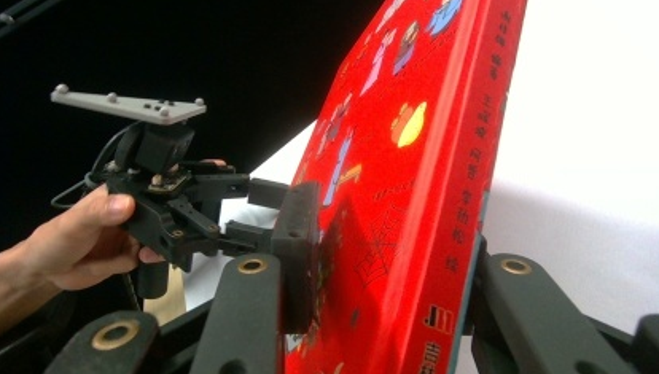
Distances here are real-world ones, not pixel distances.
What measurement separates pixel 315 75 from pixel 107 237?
1015 mm

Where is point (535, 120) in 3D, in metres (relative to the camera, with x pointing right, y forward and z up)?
(0.139, 0.232, 0.045)

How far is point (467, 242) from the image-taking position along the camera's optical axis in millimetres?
62

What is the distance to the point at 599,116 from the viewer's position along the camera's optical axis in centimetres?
20.6

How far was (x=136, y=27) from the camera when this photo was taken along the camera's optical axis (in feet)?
3.062

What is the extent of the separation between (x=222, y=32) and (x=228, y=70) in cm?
10.9

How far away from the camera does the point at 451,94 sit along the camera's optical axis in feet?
0.235

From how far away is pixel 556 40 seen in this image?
0.956 ft

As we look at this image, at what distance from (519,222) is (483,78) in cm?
13.6

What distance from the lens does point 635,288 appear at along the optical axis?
132 millimetres

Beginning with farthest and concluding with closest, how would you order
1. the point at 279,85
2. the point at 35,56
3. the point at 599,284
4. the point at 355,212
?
the point at 279,85 → the point at 35,56 → the point at 599,284 → the point at 355,212

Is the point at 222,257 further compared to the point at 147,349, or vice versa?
the point at 222,257

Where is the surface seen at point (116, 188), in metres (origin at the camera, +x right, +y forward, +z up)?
(-0.140, 0.228, -0.001)

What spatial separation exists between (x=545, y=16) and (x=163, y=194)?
37.9 cm

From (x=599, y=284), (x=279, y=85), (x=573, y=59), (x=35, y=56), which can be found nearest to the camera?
(x=599, y=284)

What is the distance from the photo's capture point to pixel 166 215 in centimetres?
22.1

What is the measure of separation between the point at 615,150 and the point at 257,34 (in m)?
1.057

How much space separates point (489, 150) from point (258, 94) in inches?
44.19

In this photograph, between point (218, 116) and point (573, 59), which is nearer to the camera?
point (573, 59)

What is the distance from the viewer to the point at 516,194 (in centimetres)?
19.5

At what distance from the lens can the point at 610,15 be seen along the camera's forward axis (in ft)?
0.912

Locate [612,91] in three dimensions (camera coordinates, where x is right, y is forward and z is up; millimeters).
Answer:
(178, 215, 60)
